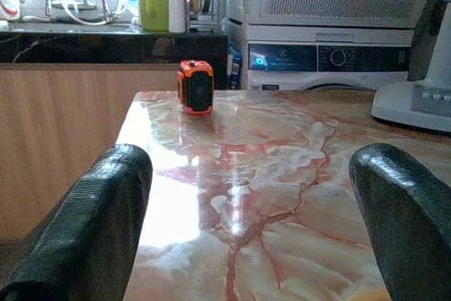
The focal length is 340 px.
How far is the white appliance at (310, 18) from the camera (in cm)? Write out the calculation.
True span ≈ 57.1 cm
Endpoints: (225, 18), (418, 18)
Apparent span = 418 − 225 = 193 px
Distance = focal length × true span ÷ apparent span = 340 × 57.1 ÷ 193 = 100.6 cm
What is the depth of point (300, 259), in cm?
30.1
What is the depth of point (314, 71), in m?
0.997
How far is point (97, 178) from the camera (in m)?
0.078
